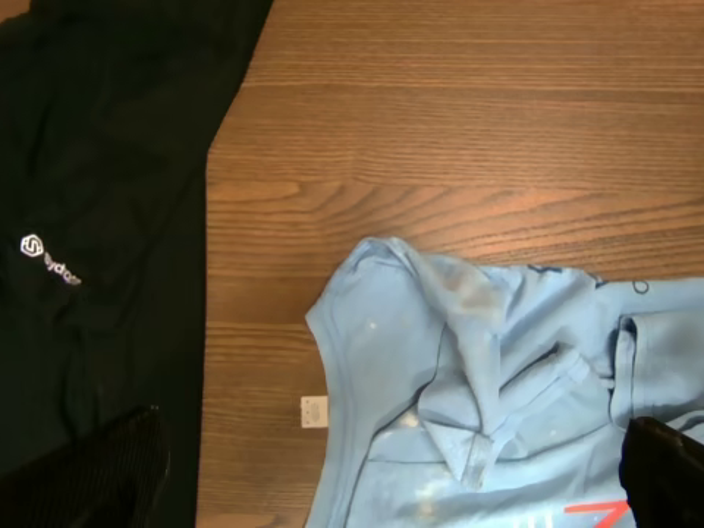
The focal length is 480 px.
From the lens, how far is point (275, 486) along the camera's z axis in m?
0.410

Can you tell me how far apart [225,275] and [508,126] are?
0.280 meters

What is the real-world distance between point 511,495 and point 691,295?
23.3cm

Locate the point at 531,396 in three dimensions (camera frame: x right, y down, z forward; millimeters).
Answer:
(142, 106, 366)

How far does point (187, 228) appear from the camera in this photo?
16.66 inches

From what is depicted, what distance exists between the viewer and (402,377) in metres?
0.405

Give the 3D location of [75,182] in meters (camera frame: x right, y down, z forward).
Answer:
(-0.232, -0.069, 0.423)

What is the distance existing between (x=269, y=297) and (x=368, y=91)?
201 mm

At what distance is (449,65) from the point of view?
41.9 centimetres

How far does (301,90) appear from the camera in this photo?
42.8 centimetres

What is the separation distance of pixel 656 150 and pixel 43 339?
0.552m

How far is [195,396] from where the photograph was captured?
0.415 metres

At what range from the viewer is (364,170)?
41.9 cm

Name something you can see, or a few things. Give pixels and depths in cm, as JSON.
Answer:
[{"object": "black garment", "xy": [59, 220], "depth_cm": 42.0}]

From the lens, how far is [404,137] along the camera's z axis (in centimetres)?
41.9

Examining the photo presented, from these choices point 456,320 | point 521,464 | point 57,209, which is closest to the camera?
point 456,320

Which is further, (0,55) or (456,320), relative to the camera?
(0,55)

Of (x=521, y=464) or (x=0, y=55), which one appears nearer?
(x=521, y=464)
